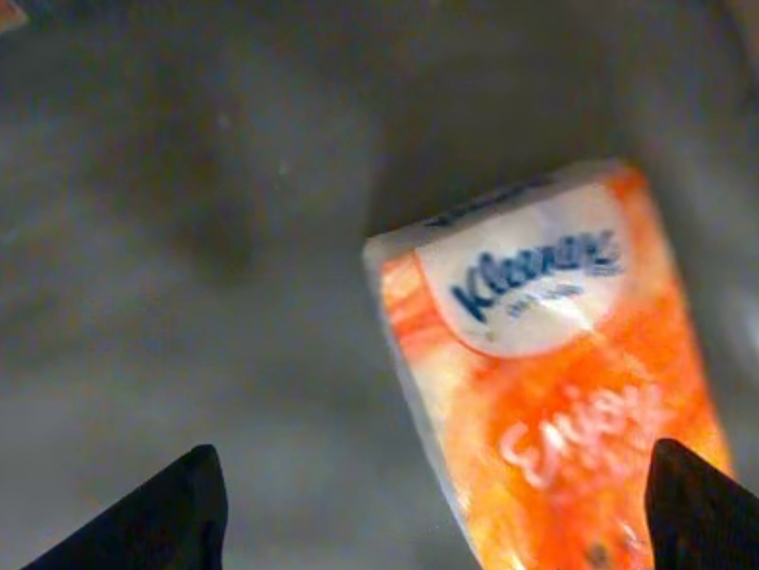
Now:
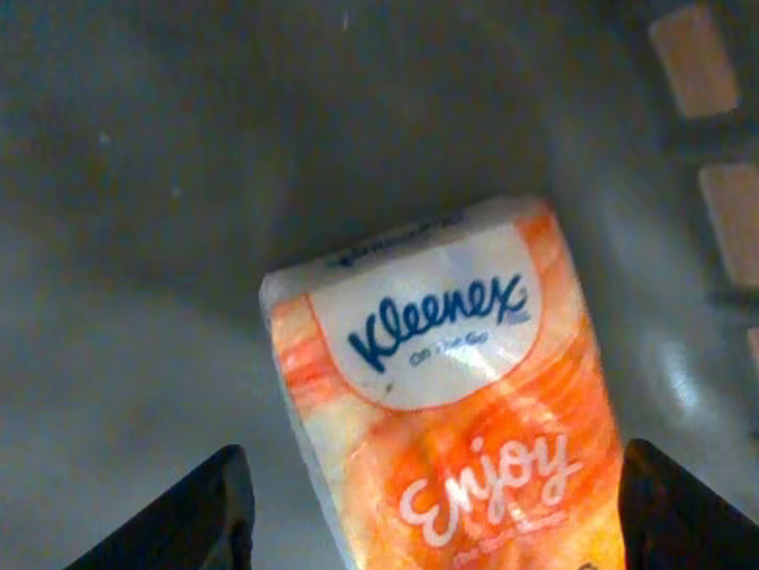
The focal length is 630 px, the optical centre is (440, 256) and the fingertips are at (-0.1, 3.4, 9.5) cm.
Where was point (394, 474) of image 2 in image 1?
[495, 417]
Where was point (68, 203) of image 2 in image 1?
[188, 181]
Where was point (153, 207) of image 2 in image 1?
[264, 181]
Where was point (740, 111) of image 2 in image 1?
out of view
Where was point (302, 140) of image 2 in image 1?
[396, 113]
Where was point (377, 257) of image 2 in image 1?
[475, 216]
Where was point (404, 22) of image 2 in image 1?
out of view
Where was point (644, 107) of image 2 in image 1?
[721, 70]
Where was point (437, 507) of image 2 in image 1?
[535, 449]
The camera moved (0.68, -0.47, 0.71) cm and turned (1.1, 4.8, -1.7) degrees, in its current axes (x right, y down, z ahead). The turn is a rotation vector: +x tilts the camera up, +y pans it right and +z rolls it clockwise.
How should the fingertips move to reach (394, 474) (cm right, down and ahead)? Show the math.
Match in image 1: (495, 417)
Lens distortion: small
With the camera's turn undone = (495, 417) rotated by (-1.1, -4.8, 1.7) degrees = (437, 430)
Disparity in y = 430 - 474 = -44 px
Pixels from centre = 430 - 256 = 174 px
Depth = (focal length * move down - pixels from centre * move ahead) / disparity = (630 * (-0.47) - 174 * 0.71) / (-44) = (-296.1 - 123.54) / (-44) = -419.64 / (-44) = 9.5 cm
Right of the camera = (x - centre x) * depth / focal length = (394 - 440) * 9.5 / 630 = -0.7 cm
Down from the camera = (y - centre y) * depth / focal length = (474 - 256) * 9.5 / 630 = 3.3 cm
From the fingertips = (right, down, depth) - fingertips = (-0.7, 3.3, 9.5) - (-0.1, 3.4, 9.5) = (-0.6, -0.1, 0.0) cm
If I closed now, would that point be between the fingertips? yes
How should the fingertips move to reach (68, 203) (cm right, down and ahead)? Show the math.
Match in image 1: (188, 181)
Lens distortion: small
With the camera's turn undone = (188, 181) rotated by (-1.1, -4.8, 1.7) degrees = (127, 182)
Disparity in x = 127 - 68 = 59 px
Pixels from centre = 127 - 440 = -313 px
Depth = (focal length * move right - pixels from centre * move ahead) / disparity = (630 * 0.68 - (-313) * 0.71) / 59 = (428.4 - (-222.23)) / 59 = 650.63 / 59 = 11.0 cm
Right of the camera = (x - centre x) * depth / focal length = (68 - 440) * 11.0 / 630 = -6.5 cm
Down from the camera = (y - centre y) * depth / focal length = (203 - 256) * 11.0 / 630 = -0.9 cm
From the fingertips = (right, down, depth) - fingertips = (-6.5, -0.9, 11.0) - (-0.1, 3.4, 9.5) = (-6.4, -4.3, 1.5) cm
If I closed now, would that point be between the fingertips? no
